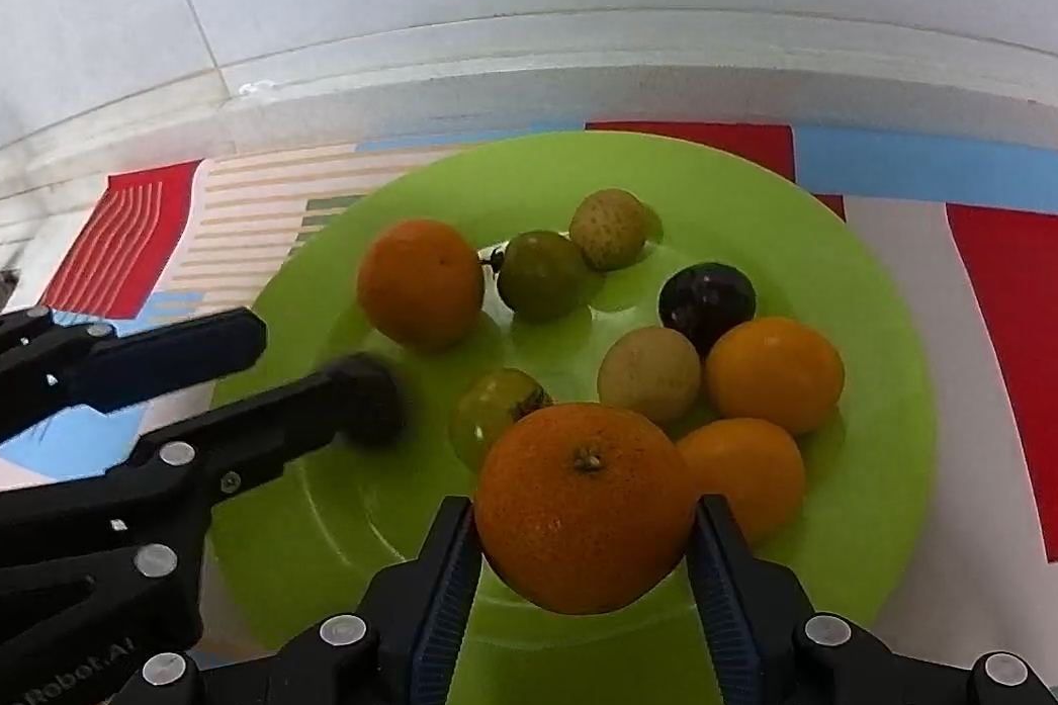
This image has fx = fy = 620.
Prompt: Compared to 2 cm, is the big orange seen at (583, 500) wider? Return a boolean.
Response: true

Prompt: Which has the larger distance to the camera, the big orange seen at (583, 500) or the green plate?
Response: the green plate

